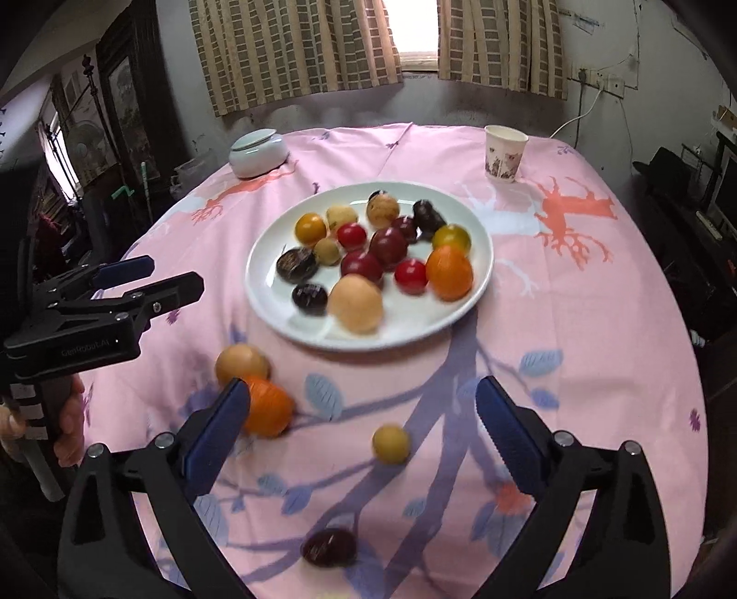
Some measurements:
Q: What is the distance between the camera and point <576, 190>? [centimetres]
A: 33.9cm.
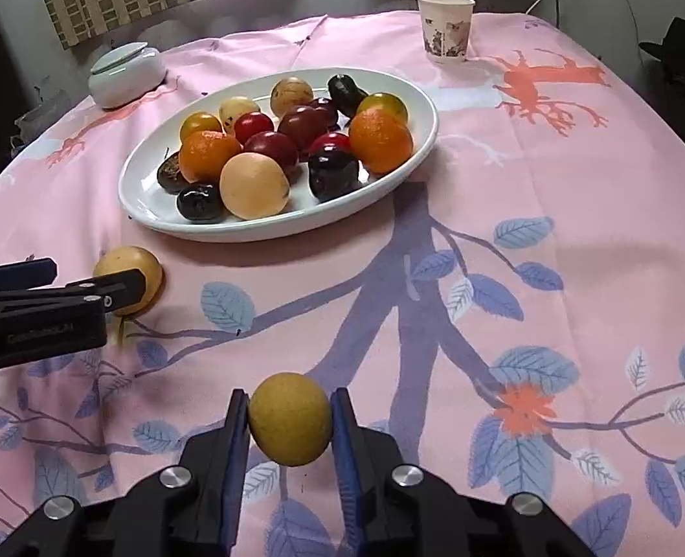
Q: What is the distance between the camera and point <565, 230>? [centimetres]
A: 21.3cm.
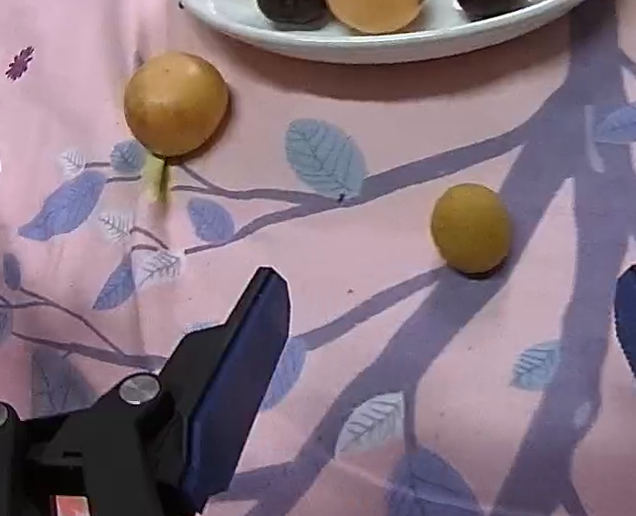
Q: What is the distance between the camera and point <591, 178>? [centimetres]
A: 18.0cm.
